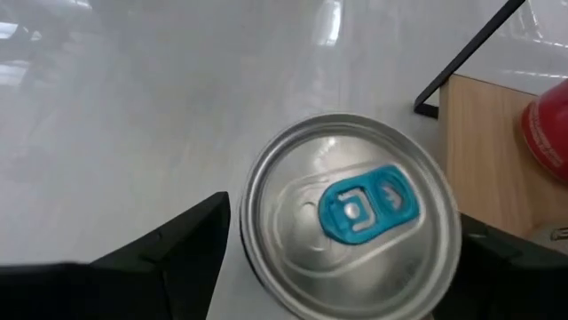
Own-frame vertical fingertip shift toward the red can:
up
lateral correction for the red can:
right
the red can distance to camera:
16.8 centimetres
